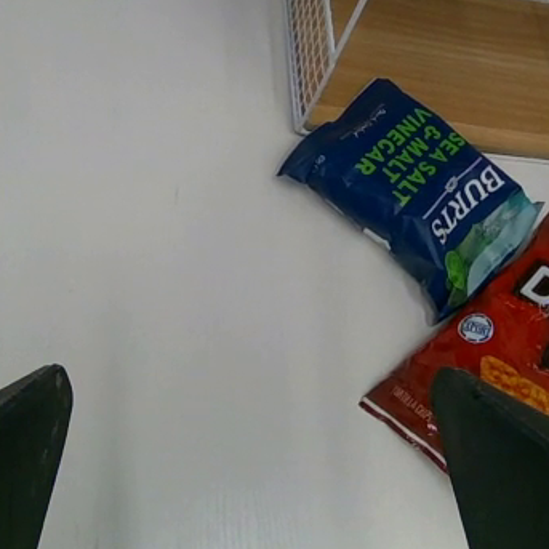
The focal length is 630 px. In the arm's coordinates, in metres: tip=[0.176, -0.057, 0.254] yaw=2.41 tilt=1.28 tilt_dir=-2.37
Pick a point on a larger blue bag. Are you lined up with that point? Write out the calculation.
Larger blue bag: pixel (391, 164)
Spot straight below the gripper: (155, 496)
Error right in the picture: about 0.146 m
Error up in the picture: about 0.232 m
Picture right, in the arm's axes = (cos(yaw), sin(yaw)) = (cos(2.41), sin(2.41)) = (-0.744, 0.668)
Picture up, in the arm's axes = (-sin(yaw), cos(yaw)) = (-0.668, -0.744)
Move = error right * picture right + error up * picture up = 0.146 * (-0.744, 0.668) + 0.232 * (-0.668, -0.744) = (-0.264, -0.075) m
Goal = tip + move = (0.176, -0.057) + (-0.264, -0.075) = (-0.088, -0.132) m
Distance to move = sqrt((-0.264)^2 + (-0.075)^2) = 0.274 m
Lined up (within 0.02 m)? 0.274 >= 0.02, so no
